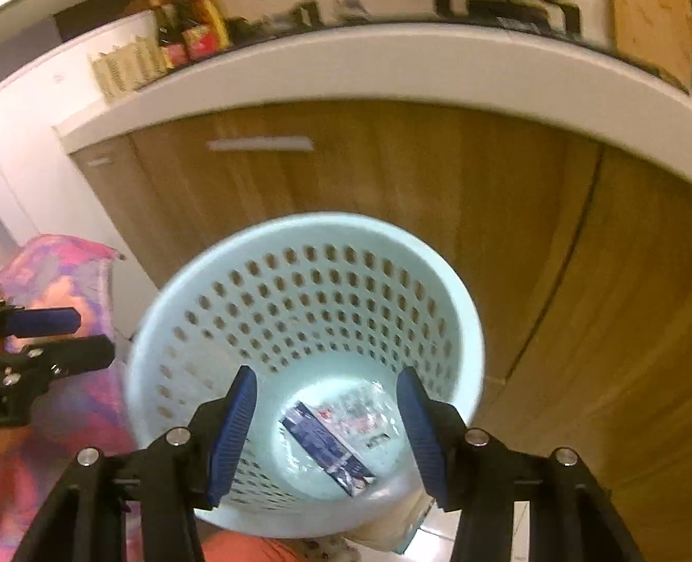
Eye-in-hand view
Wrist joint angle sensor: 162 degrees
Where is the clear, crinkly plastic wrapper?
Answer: It is inside the pale blue perforated basket, next to a small blue and white packet.
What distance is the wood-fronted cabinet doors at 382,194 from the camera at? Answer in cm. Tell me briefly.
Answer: Around 28 cm.
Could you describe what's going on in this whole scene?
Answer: A gripper with dark fingers is positioned over a pale blue basket full of holes, which has a couple of small packets or wrappers at the bottom. Behind it are wood-grain cabinets under a light countertop with bottles and other items on it. A colorful pink and purple patterned fabric and part of another dark mechanical device are at the left.
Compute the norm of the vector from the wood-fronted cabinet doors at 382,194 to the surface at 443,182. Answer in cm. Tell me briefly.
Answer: Somewhere around 6 cm.
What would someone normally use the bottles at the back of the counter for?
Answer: Bottles like those are normally used to store and pour liquids.
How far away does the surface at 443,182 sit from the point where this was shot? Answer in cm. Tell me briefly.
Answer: Somewhere near 24 cm.
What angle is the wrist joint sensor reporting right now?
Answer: 162 degrees
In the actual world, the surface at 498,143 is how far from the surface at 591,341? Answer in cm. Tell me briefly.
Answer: 22 cm
